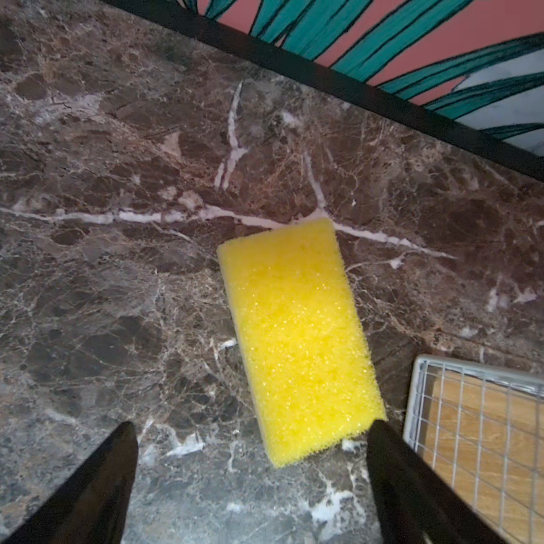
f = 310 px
Relative to the hand, does the yellow sponge at column 311, row 375 fall on the left or right?

Right.

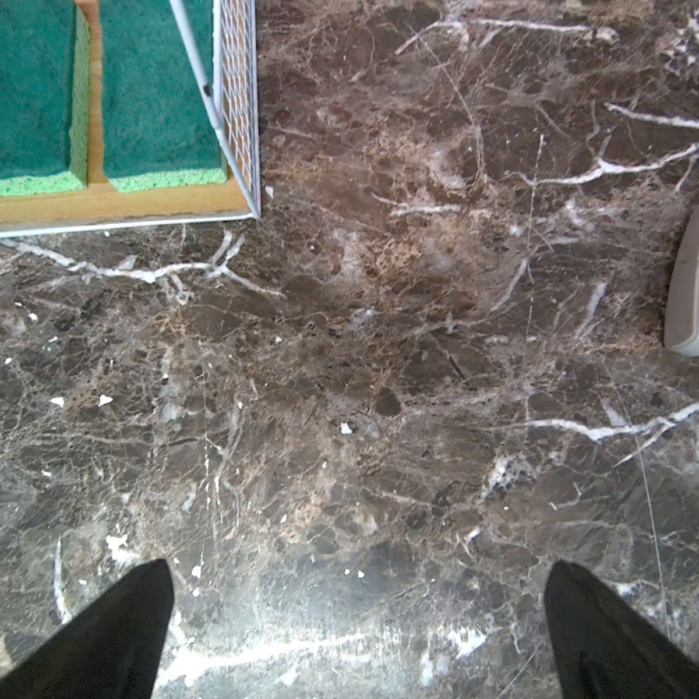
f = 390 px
Relative to the hand, does the green sponge at column 20, row 45 fall on the left or right?

Left.

